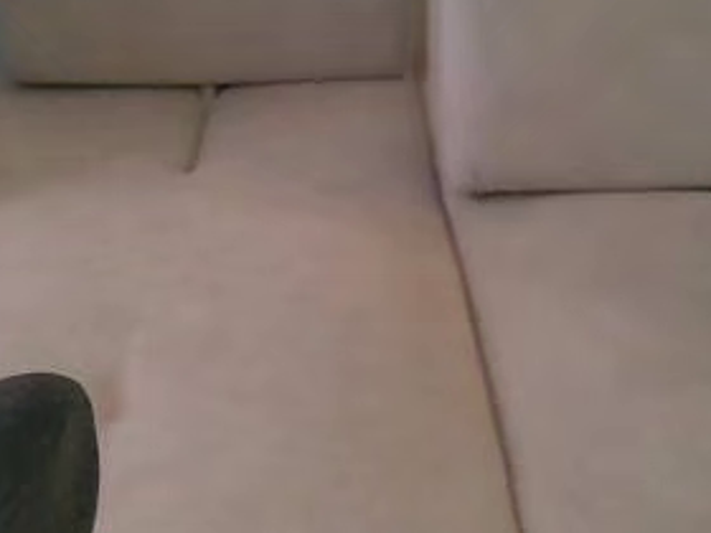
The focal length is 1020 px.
Work out how far the surface at column 308, row 404 is from the surface at column 361, row 432. Use inches. Round it. Answer: 2 inches
Which of these is closer to the viewer: the surface at column 491, row 140 or the surface at column 417, row 374? Answer: The surface at column 417, row 374
dist the surface at column 501, row 458 to the surface at column 417, row 374, in inches? Round it. Answer: 4 inches
